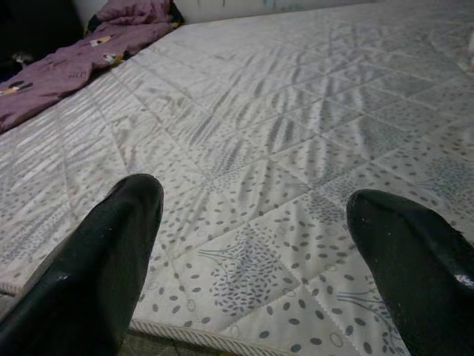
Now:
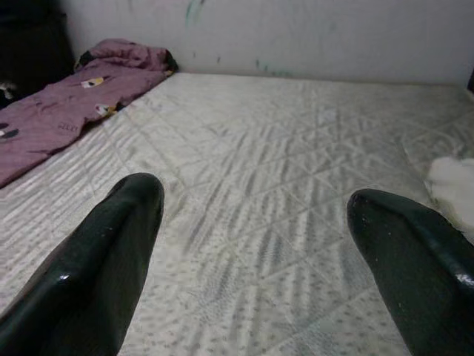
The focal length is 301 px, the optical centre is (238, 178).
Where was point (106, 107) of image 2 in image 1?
[113, 55]
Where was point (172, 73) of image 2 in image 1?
[178, 25]
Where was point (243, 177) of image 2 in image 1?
[252, 85]
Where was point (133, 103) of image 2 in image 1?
[141, 52]
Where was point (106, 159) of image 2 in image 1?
[114, 92]
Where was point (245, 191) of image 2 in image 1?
[254, 93]
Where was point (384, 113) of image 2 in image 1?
[407, 19]
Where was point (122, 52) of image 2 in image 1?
[127, 9]
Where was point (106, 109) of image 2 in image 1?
[113, 57]
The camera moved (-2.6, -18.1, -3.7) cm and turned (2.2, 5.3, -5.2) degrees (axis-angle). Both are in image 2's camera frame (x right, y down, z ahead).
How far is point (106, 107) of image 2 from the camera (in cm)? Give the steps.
Same point in image 1: (113, 55)
Lens distortion: small
With the camera's turn undone = (113, 55) rotated by (-2.2, -5.3, 5.2) degrees = (93, 51)
Shift in y = 51 − 107 = -56 px
Pixels from centre = 51 − 178 = -127 px
Depth = (focal length × move down − pixels from centre × move ahead) ÷ shift = (301 × (-18.1) − (-127) × (-3.7)) ÷ (-56) = (-5448.1 − 469.9) ÷ (-56) = -5918 ÷ (-56) = 105.7 cm
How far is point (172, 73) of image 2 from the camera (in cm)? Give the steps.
Same point in image 1: (178, 25)
Lens distortion: small
With the camera's turn undone = (178, 25) rotated by (-2.2, -5.3, 5.2) degrees = (164, 30)
Shift in y = 30 − 73 = -43 px
Pixels from centre = 30 − 178 = -148 px
Depth = (focal length × move down − pixels from centre × move ahead) ÷ shift = (301 × (-18.1) − (-148) × (-3.7)) ÷ (-43) = (-5448.1 − 547.6) ÷ (-43) = -5995.7 ÷ (-43) = 139.4 cm
